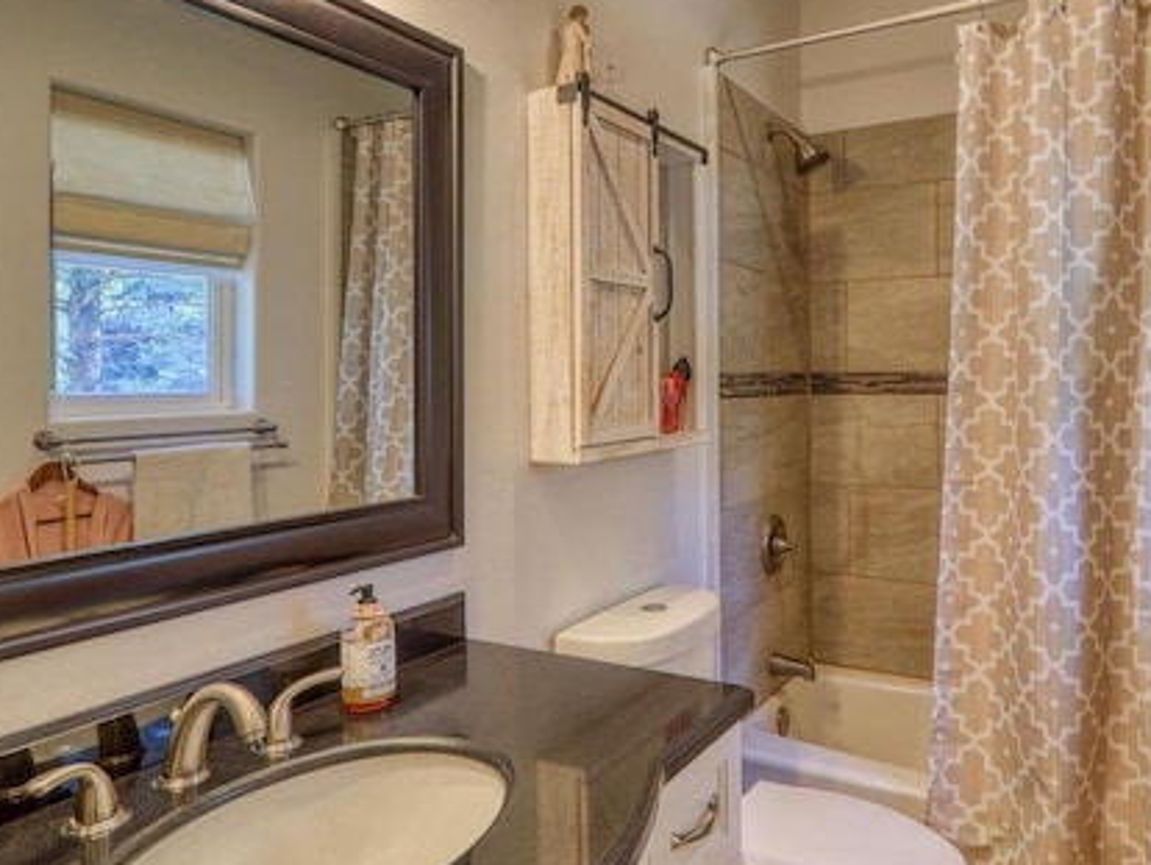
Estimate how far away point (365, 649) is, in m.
1.023
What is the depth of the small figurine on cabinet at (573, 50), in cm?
143.4
